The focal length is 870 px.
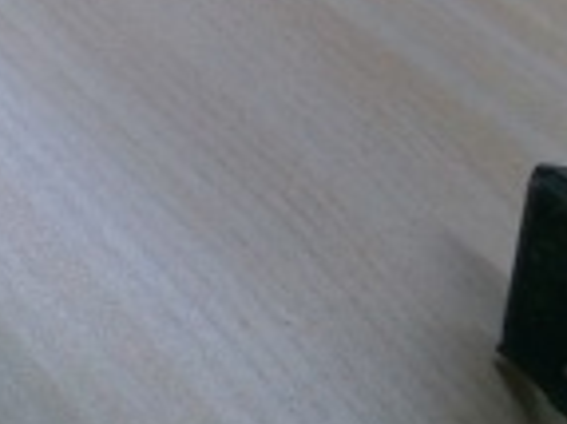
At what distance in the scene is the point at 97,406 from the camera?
0.412ft

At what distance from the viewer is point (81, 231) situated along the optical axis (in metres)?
0.14

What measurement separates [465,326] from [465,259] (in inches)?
0.44

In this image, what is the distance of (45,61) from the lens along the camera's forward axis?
149mm

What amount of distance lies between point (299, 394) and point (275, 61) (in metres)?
0.06

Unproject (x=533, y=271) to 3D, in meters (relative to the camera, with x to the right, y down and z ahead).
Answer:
(0.027, 0.006, 0.106)

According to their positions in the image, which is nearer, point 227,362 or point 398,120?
point 227,362

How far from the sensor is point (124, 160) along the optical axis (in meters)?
0.14

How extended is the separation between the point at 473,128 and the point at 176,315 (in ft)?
0.20

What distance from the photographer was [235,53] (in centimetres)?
15.7

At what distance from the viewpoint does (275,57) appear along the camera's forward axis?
15.8 cm

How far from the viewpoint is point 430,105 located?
159mm

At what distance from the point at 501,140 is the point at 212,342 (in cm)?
6.2

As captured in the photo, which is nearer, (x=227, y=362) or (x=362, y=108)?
(x=227, y=362)

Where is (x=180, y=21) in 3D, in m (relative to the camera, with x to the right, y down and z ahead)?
(-0.019, -0.035, 0.158)

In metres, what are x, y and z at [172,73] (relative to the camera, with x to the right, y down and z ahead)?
(-0.020, -0.025, 0.153)

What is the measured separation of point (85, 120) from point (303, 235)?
41 mm

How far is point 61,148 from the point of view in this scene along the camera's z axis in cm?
14.2

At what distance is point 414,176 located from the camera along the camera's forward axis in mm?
153

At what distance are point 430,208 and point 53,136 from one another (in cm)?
6.3
